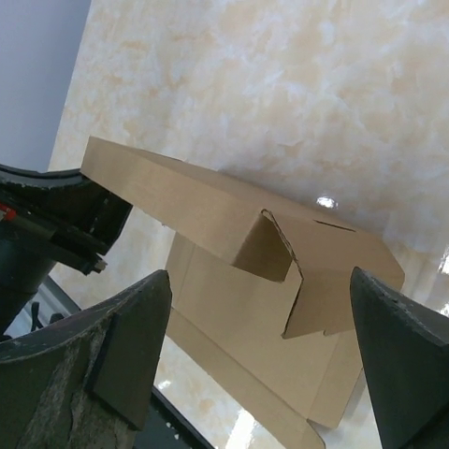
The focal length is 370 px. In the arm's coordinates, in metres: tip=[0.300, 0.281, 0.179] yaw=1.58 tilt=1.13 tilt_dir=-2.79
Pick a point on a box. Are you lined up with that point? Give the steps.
Box: pixel (261, 262)
Spot straight below the gripper: (385, 280)
Error right in the picture ≈ -0.020 m
Error up in the picture ≈ 0.007 m
Picture right, in the arm's axes = (cos(yaw), sin(yaw)) = (cos(1.58), sin(1.58)) = (-0.009, 1.000)
Picture up, in the arm's axes = (-sin(yaw), cos(yaw)) = (-1.000, -0.009)
Move = error right × picture right + error up × picture up = -0.020 × (-0.009, 1.000) + 0.007 × (-1.000, -0.009) = (-0.007, -0.020) m
Goal = tip + move = (0.300, 0.281) + (-0.007, -0.020) = (0.293, 0.261) m
Distance to move = √((-0.007)² + (-0.020)²) = 0.021 m
Lined up (within 0.02 m)? 0.021 ≥ 0.02, so no
